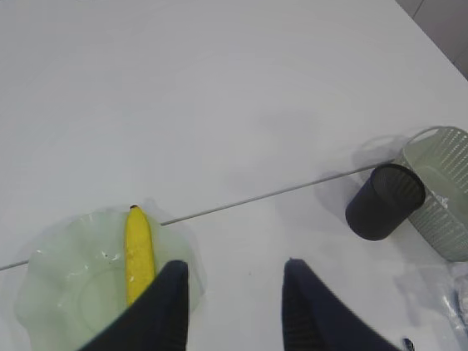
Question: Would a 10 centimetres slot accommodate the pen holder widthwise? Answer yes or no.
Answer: yes

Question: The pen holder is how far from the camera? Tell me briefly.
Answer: 60.2 centimetres or so.

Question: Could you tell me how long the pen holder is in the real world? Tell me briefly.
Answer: Approximately 13.0 centimetres.

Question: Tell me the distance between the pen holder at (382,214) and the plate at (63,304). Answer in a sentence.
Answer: My estimate is 45.9 centimetres.

